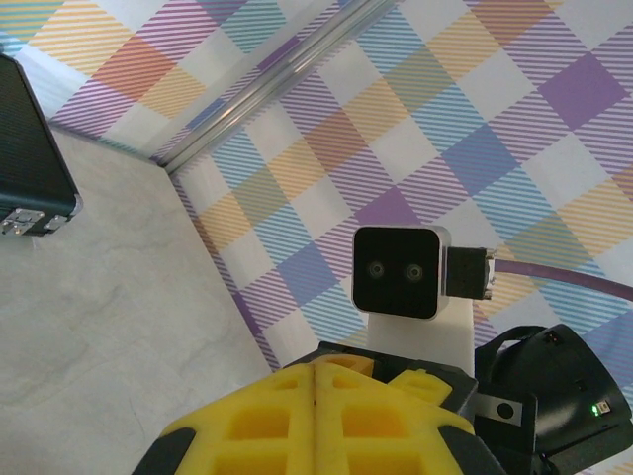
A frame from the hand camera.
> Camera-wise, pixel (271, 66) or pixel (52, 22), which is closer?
pixel (52, 22)
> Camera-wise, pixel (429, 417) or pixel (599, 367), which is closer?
pixel (429, 417)
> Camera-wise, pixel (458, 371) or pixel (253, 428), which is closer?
pixel (253, 428)
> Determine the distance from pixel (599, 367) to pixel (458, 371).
9.9 cm
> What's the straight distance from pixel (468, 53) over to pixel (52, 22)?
59.6 cm
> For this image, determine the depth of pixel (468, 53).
64.2 cm
